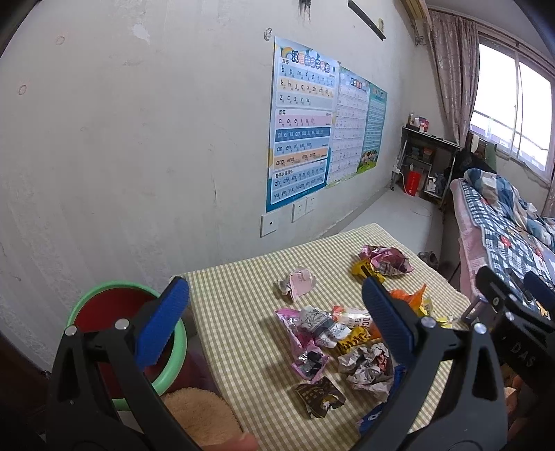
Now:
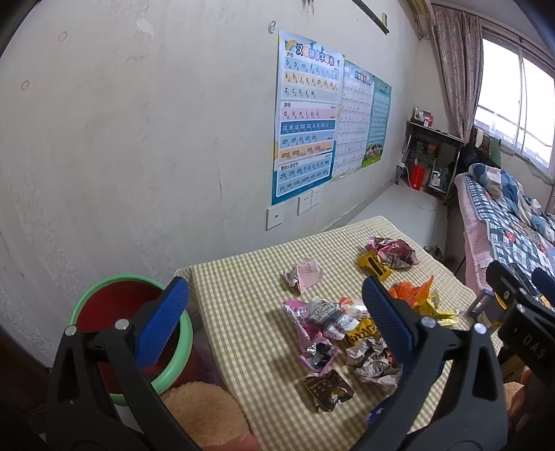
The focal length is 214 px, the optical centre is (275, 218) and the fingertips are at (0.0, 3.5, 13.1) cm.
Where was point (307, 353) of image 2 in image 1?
[299, 361]
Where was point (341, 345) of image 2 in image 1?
[333, 353]
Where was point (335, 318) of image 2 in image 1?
[327, 327]
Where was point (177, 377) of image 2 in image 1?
[172, 382]
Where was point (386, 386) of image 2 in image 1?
[378, 393]
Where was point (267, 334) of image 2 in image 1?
[260, 341]
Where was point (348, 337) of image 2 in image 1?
[340, 345]
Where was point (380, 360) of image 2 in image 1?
[371, 368]
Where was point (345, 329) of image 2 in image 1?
[337, 337]
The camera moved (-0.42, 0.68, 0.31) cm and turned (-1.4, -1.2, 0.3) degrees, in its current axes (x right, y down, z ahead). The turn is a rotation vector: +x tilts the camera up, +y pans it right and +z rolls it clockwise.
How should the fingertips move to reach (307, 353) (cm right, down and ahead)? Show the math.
Match in image 1: (299, 361)
Lens distortion: too large to triangulate
Depth by eye: about 21.0 cm
Right of the camera: about 3.7 cm
Down from the camera: about 15.5 cm
Offset = (right, down, depth) - fingertips = (3.7, 15.5, 21.0) - (0.0, 3.5, 13.1) = (3.7, 12.0, 7.9) cm
Between the fingers? no
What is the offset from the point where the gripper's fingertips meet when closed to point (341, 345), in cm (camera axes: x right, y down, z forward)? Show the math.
Match in image 1: (333, 353)
Lens distortion: too large to triangulate
Depth by eye: about 28.1 cm
Right of the camera: about 10.3 cm
Down from the camera: about 19.8 cm
Offset = (right, down, depth) - fingertips = (10.3, 19.8, 28.1) - (0.0, 3.5, 13.1) = (10.3, 16.3, 15.0) cm
Between the fingers? no
